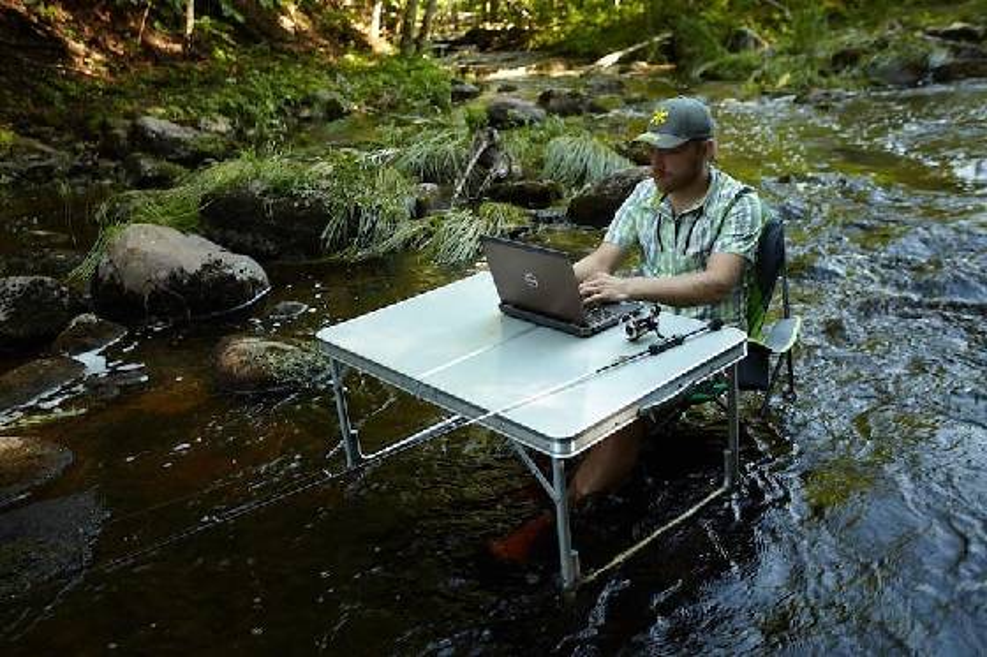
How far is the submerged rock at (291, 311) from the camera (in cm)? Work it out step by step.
Endpoints: (269, 310), (308, 310)
True size ≈ 29.2 cm
Size in pixels = 308 − 269 = 39 px
Focal length ≈ 930 px
Distance = focal length × true size ÷ size in pixels = 930 × 29.2 ÷ 39 = 696.3 cm
